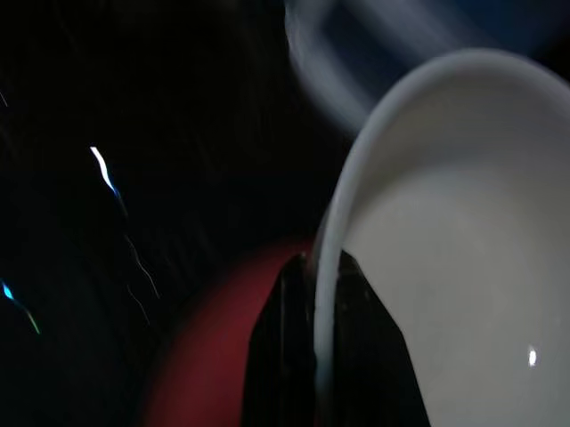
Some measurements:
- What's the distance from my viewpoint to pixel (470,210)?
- 13.5cm
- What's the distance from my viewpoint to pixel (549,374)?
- 13.2cm
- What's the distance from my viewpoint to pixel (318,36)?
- 38.6cm
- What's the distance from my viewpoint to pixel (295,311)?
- 7.1cm
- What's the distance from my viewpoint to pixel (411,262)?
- 12.9cm
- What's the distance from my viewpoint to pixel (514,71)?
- 10.6cm
